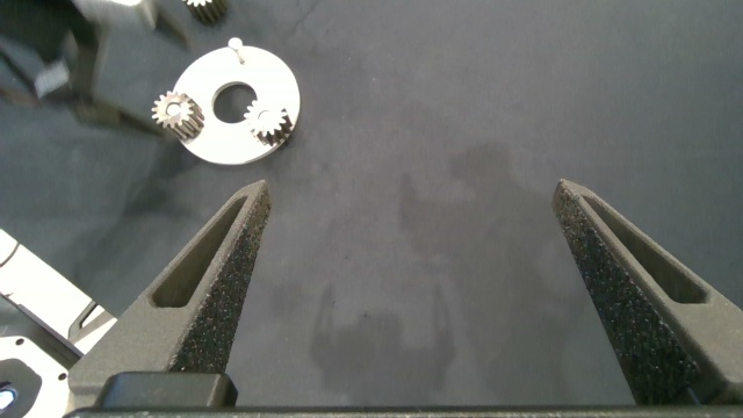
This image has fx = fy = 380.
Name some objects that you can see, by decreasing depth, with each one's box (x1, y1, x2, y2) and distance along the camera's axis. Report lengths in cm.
- metal gear: [244, 101, 293, 146], 38.2 cm
- metal gear: [152, 92, 204, 139], 37.3 cm

